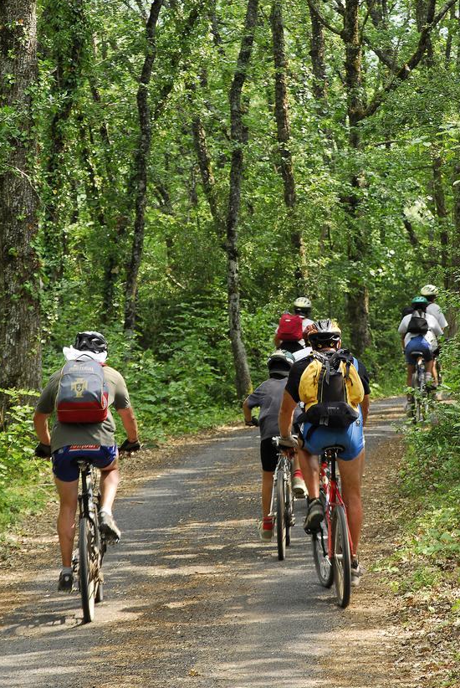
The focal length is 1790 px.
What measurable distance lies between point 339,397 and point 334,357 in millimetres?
363

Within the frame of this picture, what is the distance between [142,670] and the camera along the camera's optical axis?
11.7 metres

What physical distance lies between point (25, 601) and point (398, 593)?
330cm

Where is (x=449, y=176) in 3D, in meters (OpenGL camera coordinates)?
(6.04, 4.62, -49.34)

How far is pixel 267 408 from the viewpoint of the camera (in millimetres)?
17346

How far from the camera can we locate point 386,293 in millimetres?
59992

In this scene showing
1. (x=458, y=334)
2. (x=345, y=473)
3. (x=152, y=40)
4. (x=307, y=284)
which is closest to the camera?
(x=345, y=473)

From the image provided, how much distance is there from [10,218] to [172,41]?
531 inches

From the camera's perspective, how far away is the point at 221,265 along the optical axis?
47.8m

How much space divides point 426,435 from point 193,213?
33409 mm

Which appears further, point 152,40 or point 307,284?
point 307,284

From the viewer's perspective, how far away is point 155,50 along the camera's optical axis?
126 feet

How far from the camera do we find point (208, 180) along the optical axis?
4987 centimetres

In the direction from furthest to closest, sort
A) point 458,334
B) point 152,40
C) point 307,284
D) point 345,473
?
1. point 307,284
2. point 152,40
3. point 458,334
4. point 345,473

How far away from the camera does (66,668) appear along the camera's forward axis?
1181 cm

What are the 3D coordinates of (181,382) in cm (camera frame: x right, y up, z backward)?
(-112, -89, -4181)

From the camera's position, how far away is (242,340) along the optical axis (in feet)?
141

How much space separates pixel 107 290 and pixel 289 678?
3191 cm

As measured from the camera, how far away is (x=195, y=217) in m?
51.8

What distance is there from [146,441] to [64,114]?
6.73 metres

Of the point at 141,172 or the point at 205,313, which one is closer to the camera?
the point at 141,172

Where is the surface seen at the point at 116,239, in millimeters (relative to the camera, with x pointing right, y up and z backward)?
(-2639, 2424, -41705)

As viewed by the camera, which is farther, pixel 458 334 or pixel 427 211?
pixel 427 211
